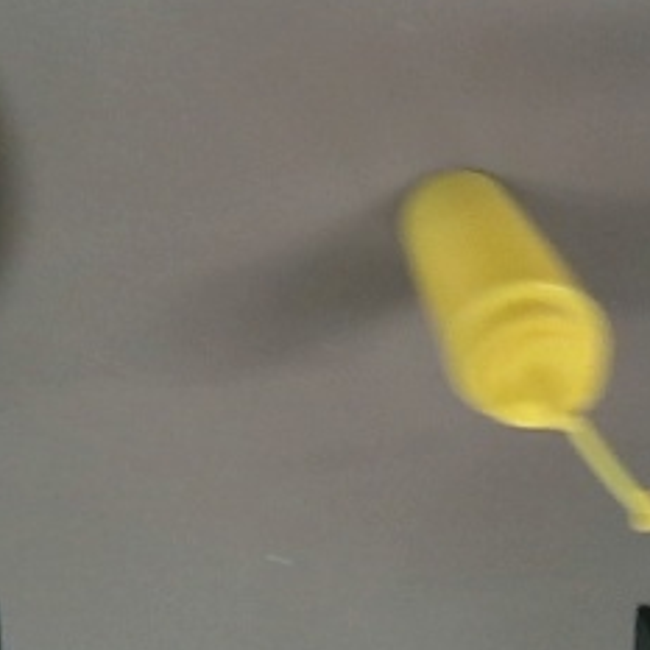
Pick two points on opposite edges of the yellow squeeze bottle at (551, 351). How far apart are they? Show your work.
Physical size ≈ 5.1 cm
Edge pixels: (454, 387), (609, 331)
Size in the image = √((609 - 454)² + (387 - 331)²) = 165 px
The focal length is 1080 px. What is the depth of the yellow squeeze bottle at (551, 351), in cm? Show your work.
Distance from the camera = focal length · physical size / size in the image = 1080 · 5.1 / 165 = 33.4 cm
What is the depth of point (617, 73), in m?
0.449
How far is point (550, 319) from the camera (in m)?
0.324
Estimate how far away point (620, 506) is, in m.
0.524
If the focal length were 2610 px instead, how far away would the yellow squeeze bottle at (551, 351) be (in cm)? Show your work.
Distance from the camera = focal length · physical size / size in the image = 2610 · 5.1 / 165 = 80.7 cm
